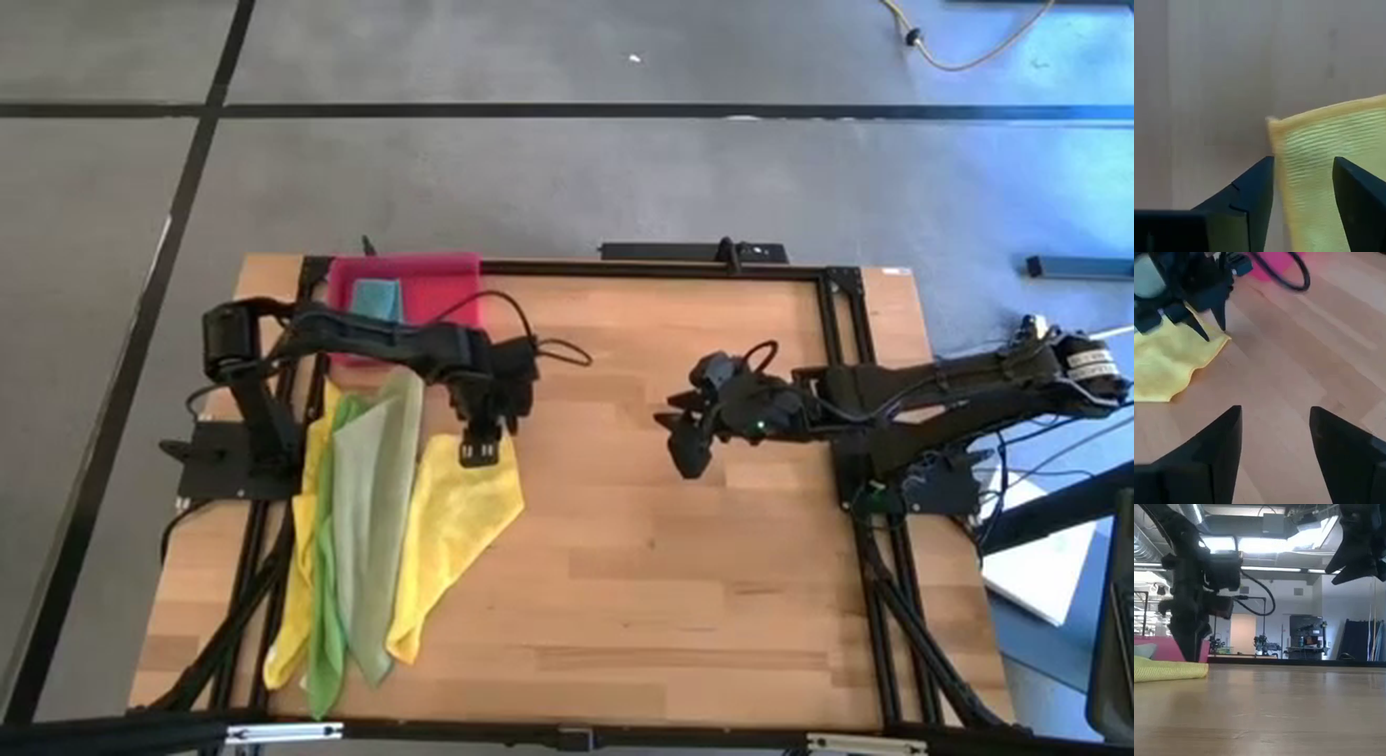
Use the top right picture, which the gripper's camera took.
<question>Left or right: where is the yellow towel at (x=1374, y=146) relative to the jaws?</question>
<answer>right</answer>
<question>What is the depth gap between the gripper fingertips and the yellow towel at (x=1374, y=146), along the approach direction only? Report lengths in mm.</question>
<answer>13 millimeters</answer>
